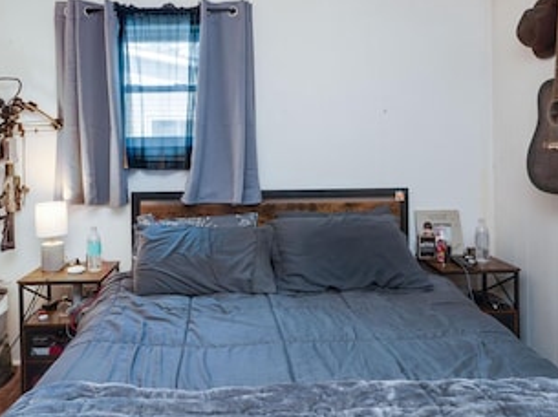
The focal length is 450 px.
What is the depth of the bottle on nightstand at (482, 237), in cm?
271.5
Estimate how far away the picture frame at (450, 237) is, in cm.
282.0
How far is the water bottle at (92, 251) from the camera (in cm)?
263.1
